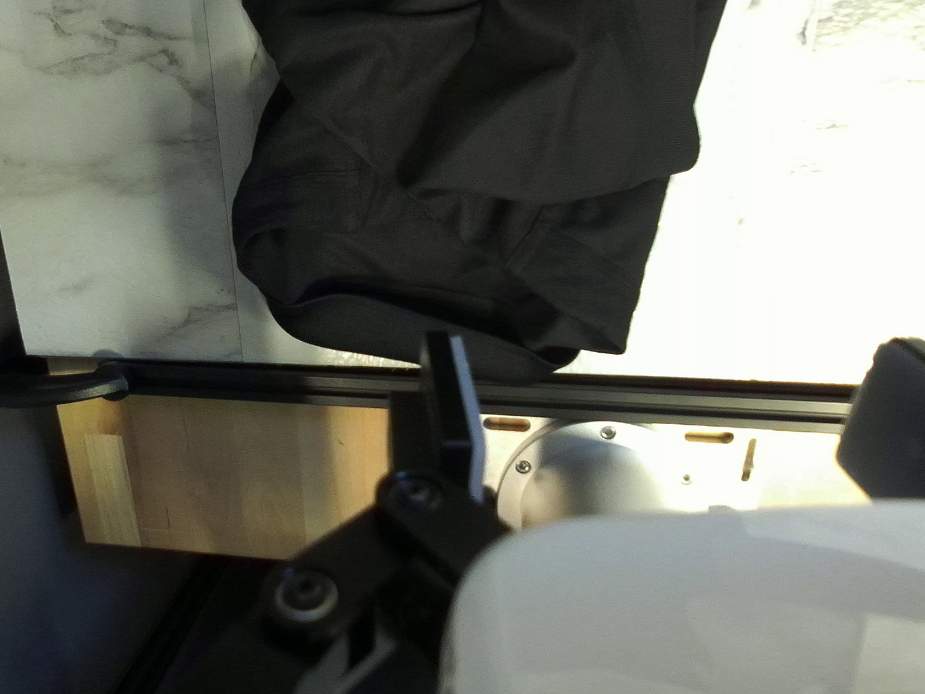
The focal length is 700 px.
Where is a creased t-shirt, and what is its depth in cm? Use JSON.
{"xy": [478, 133], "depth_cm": 33.0}
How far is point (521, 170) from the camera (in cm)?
33.5
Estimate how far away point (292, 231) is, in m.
0.363
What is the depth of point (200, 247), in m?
0.428
